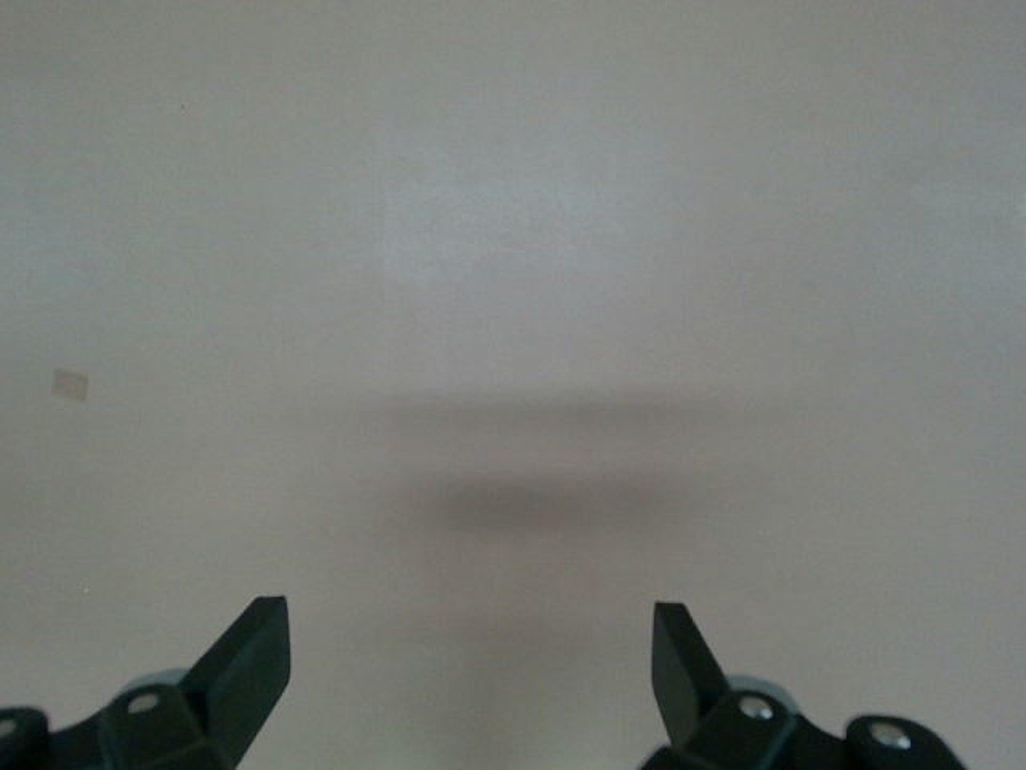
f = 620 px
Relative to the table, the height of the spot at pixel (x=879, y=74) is 0.000 m.
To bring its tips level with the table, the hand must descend 0.384 m.
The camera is 0.538 m above the table.
